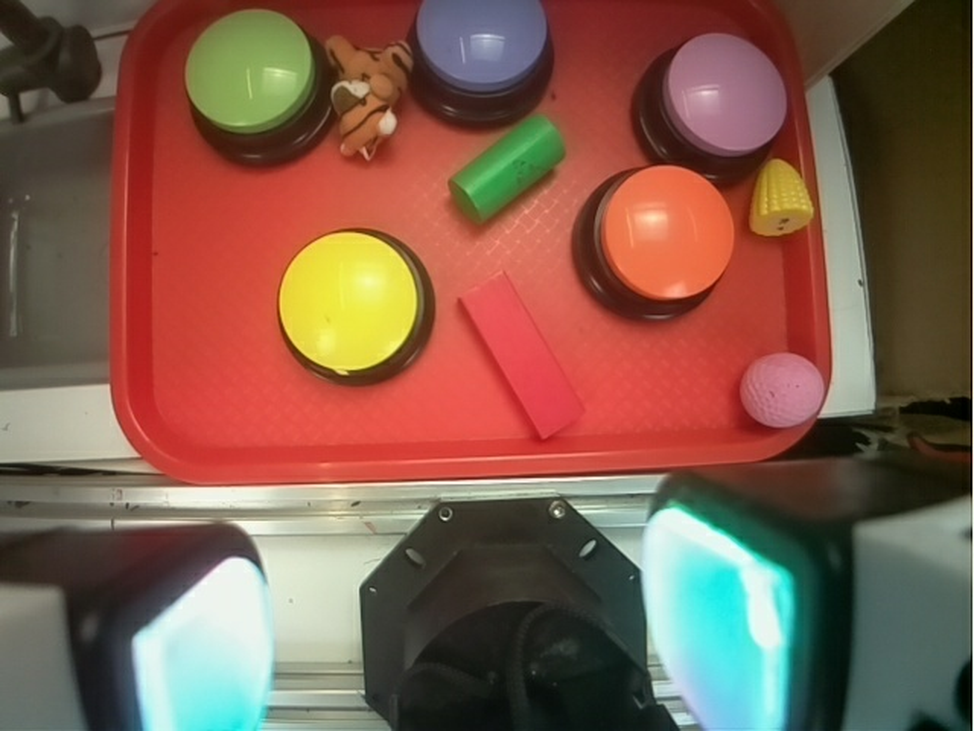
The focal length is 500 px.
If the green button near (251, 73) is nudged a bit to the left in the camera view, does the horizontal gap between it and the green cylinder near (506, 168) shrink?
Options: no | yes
no
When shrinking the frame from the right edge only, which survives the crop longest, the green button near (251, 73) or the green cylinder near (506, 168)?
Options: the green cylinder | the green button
the green button
